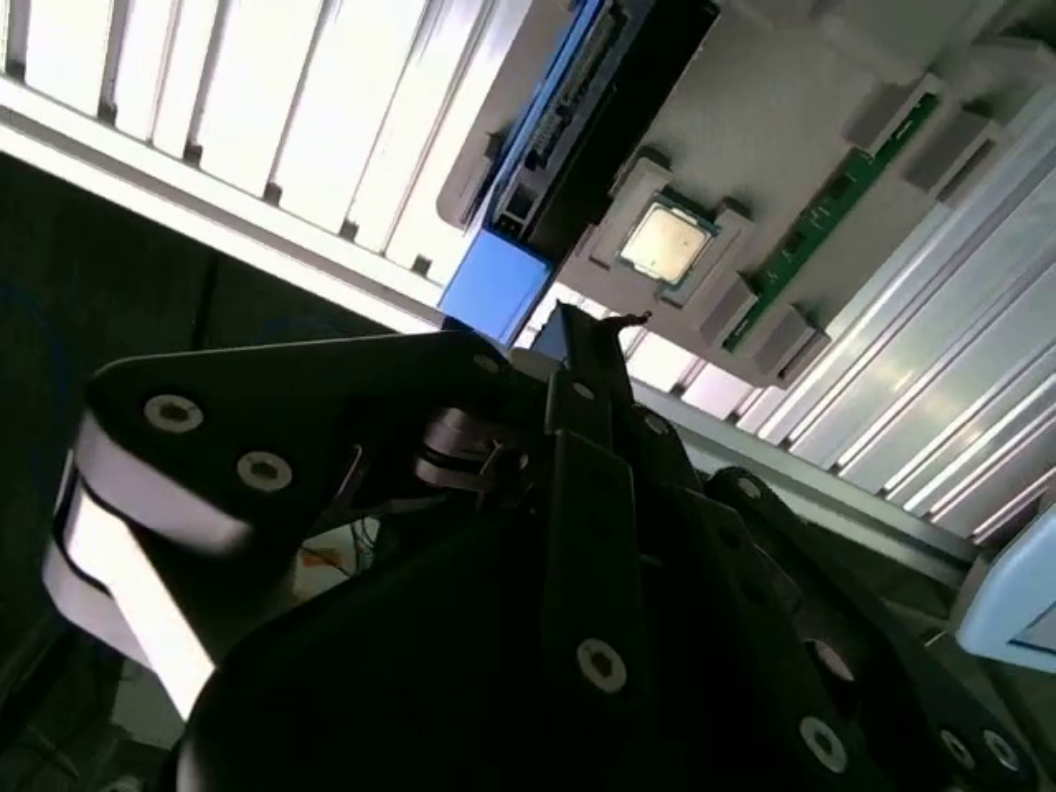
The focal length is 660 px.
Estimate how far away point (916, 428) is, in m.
0.381
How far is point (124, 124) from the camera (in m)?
0.303
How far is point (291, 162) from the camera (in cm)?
31.2
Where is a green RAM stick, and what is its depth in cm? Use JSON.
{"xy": [860, 169], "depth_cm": 28.2}
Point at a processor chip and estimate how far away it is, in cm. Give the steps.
Position in the image: (665, 243)
Opposite edges: (645, 274), (687, 212)
Apparent span = √((687 - 645)² + (274 - 212)²) = 75 px
Real span ≈ 3.4 cm
Distance = focal length × real span / apparent span = 660 × 3.4 / 75 = 29.9 cm
